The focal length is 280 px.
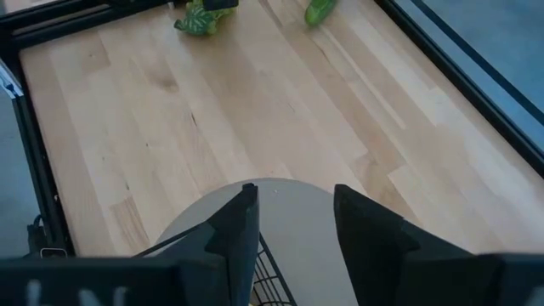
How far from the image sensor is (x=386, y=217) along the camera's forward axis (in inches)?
3.03

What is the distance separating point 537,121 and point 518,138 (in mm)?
63

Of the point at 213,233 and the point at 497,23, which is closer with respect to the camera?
the point at 213,233

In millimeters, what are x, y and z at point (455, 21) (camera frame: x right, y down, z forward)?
(1163, -829, 1705)

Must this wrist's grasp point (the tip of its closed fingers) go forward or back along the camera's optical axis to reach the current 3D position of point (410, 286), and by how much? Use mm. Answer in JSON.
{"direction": "back", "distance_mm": 50}

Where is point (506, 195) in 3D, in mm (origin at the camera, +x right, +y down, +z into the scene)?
(393, 70, 451)

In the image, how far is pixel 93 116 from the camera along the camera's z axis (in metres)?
0.472

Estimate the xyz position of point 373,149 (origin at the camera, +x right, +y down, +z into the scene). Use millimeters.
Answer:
(179, -8, 475)

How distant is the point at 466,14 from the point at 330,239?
2.042 meters

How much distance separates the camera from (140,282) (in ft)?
0.112

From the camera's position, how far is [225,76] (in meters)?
0.520

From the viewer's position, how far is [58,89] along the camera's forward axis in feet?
1.605

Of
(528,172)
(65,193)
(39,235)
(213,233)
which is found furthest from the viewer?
(528,172)

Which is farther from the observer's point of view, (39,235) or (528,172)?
(528,172)

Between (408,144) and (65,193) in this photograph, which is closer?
(65,193)

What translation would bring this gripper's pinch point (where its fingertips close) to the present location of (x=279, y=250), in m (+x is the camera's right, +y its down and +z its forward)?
(0.003, 0.122, 0.290)

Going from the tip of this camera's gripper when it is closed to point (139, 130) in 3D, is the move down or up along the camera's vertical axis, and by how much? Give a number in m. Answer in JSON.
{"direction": "up", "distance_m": 0.058}

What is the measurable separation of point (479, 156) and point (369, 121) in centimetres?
20.0

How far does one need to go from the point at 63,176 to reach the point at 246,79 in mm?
345

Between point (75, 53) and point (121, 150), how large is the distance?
0.237 meters

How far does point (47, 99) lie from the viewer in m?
0.480

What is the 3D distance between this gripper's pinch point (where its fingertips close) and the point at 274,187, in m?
0.330

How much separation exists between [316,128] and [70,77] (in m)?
0.458

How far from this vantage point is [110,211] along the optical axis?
16.24 inches

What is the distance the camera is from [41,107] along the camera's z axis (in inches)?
18.64

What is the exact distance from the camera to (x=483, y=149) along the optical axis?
1.590ft

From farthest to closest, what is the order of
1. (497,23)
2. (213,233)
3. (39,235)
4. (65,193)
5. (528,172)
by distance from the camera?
1. (497,23)
2. (528,172)
3. (65,193)
4. (39,235)
5. (213,233)
